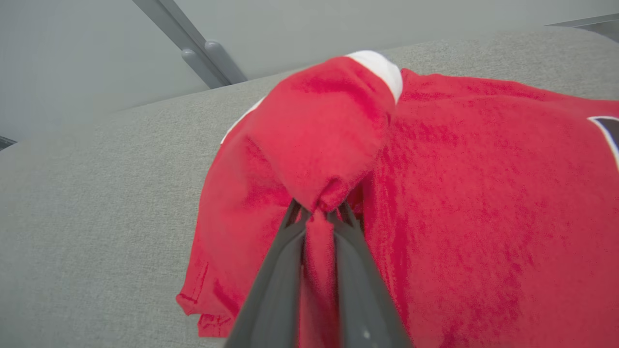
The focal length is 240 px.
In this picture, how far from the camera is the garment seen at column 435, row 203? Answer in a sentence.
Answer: The depth is 0.147 metres.
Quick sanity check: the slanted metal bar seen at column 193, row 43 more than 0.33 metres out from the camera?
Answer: yes
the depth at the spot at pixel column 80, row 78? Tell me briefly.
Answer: 0.634 metres from the camera.
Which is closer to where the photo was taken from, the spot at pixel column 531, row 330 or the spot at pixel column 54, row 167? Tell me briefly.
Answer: The spot at pixel column 531, row 330, I think.
